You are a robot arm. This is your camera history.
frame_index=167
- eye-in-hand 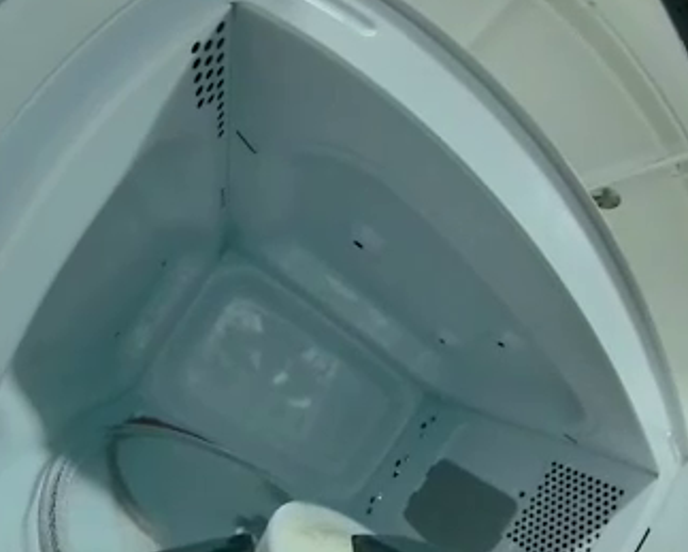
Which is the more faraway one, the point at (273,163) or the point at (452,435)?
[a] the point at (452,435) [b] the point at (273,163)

a

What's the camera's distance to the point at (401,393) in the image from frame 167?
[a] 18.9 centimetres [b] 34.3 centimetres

b

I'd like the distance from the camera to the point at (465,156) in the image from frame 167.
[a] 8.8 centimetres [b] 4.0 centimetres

a

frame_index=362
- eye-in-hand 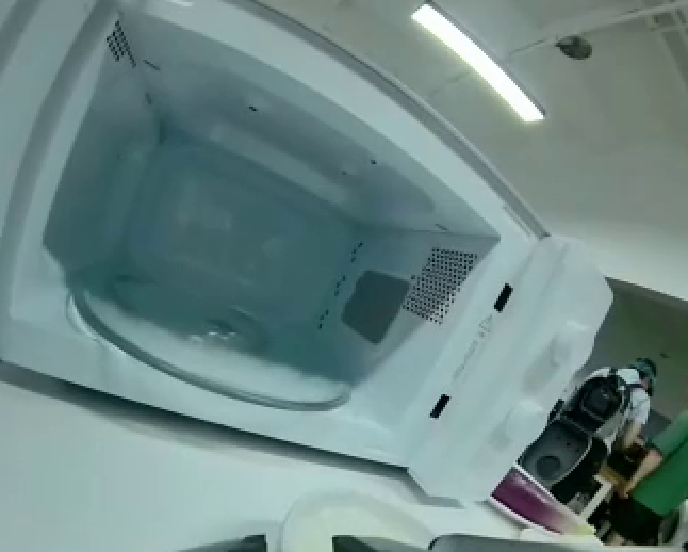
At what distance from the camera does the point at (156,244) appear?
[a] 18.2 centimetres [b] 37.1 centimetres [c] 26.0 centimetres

b

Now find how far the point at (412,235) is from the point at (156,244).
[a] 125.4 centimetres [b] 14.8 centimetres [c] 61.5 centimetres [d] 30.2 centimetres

d

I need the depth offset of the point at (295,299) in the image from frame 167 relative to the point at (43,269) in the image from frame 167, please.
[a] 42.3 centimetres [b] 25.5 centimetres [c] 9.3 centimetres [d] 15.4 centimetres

b

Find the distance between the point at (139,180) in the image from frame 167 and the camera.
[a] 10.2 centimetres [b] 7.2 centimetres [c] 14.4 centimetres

a

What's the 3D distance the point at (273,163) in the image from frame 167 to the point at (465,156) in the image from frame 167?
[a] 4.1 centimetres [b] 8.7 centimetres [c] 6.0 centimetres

b

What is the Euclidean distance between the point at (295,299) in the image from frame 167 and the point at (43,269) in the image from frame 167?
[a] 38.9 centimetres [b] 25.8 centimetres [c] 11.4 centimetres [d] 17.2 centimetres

b

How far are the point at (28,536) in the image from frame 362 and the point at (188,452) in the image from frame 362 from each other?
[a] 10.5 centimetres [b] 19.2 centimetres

a

